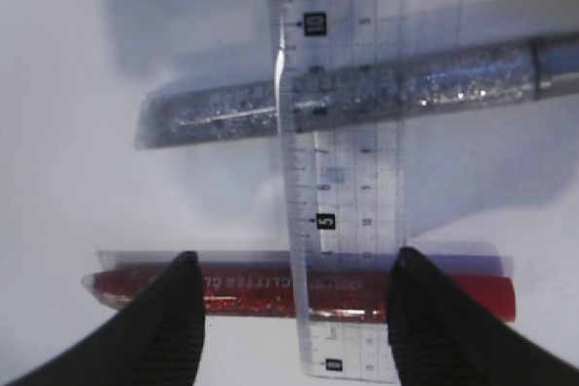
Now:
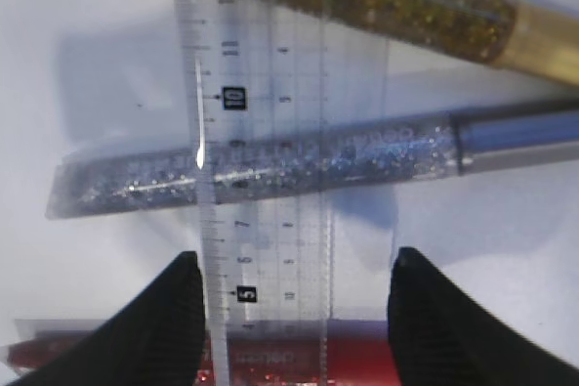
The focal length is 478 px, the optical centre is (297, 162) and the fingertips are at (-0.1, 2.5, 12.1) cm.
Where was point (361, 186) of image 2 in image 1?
[438, 111]
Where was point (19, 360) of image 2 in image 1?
[103, 286]
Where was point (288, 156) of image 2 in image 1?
[364, 83]
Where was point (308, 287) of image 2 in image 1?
[384, 213]
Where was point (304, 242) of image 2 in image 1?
[382, 168]
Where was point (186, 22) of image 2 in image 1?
out of view
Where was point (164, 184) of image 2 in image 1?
[245, 113]
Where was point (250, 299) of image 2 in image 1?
[329, 226]
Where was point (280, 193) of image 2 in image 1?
[358, 120]
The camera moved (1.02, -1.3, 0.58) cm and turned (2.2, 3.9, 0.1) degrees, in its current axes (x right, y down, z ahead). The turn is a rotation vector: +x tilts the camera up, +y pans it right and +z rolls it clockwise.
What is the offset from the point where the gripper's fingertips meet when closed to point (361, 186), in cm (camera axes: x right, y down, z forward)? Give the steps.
In image 1: (438, 111)
Lens distortion: small
With the camera's turn undone = (438, 111) rotated by (-2.2, -3.9, -0.1) degrees = (403, 130)
Disparity in y = 130 - 186 = -56 px
Pixels from centre = 130 - 162 = -32 px
Depth = (focal length * move down - pixels from centre * move ahead) / disparity = (478 * (-1.3) - (-32) * 0.58) / (-56) = (-621.4 - (-18.56)) / (-56) = -602.84 / (-56) = 10.8 cm
Right of the camera = (x - centre x) * depth / focal length = (361 - 297) * 10.8 / 478 = 1.4 cm
Down from the camera = (y - centre y) * depth / focal length = (186 - 162) * 10.8 / 478 = 0.5 cm
Offset = (right, down, depth) - fingertips = (1.4, 0.5, 10.8) - (-0.1, 2.5, 12.1) = (1.5, -2.0, -1.3) cm
Between the fingers? no
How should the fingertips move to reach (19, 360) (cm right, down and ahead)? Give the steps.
In image 1: (103, 286)
Lens distortion: small
With the camera's turn undone = (103, 286) rotated by (-2.2, -3.9, -0.1) degrees = (62, 310)
Disparity in y = 310 - 360 = -50 px
Pixels from centre = 310 - 162 = 148 px
Depth = (focal length * move down - pixels from centre * move ahead) / disparity = (478 * (-1.3) - 148 * 0.58) / (-50) = (-621.4 - 85.84) / (-50) = -707.24 / (-50) = 14.1 cm
Right of the camera = (x - centre x) * depth / focal length = (19 - 297) * 14.1 / 478 = -8.2 cm
Down from the camera = (y - centre y) * depth / focal length = (360 - 162) * 14.1 / 478 = 5.8 cm
Offset = (right, down, depth) - fingertips = (-8.2, 5.8, 14.1) - (-0.1, 2.5, 12.1) = (-8.1, 3.3, 2.0) cm
Between the fingers? no
